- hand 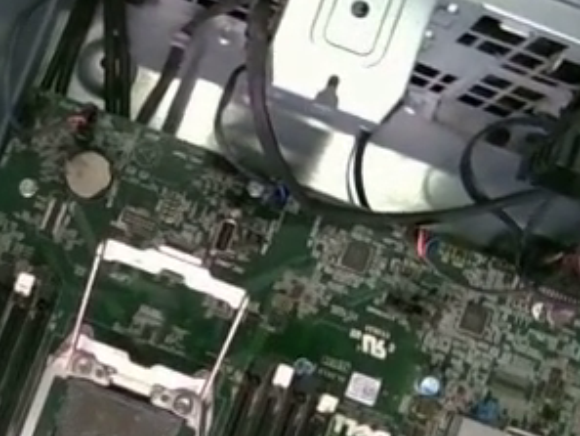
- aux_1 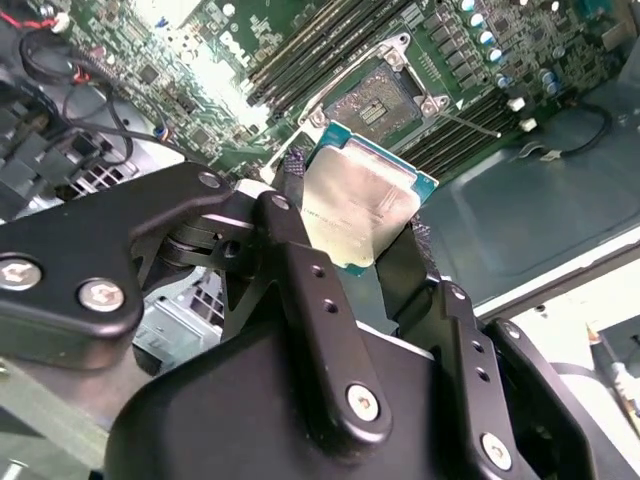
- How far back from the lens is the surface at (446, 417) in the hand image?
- 0.348 metres
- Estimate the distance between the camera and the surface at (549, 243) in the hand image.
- 0.376 metres
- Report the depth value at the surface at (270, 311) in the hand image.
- 0.342 metres
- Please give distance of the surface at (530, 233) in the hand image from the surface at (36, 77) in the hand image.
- 0.237 metres
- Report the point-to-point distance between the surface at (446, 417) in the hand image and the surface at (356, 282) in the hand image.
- 0.070 metres
